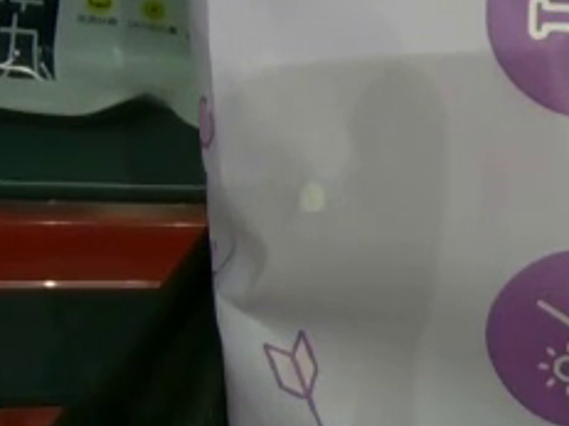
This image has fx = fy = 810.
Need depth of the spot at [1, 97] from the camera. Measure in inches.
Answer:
12.8 in
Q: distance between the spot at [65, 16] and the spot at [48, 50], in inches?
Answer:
0.6 in
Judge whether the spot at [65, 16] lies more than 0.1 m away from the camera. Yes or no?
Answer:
yes
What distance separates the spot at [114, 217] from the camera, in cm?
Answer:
34.4 cm
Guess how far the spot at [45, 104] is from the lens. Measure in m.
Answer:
0.327 m
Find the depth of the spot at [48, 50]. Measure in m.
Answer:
0.323 m
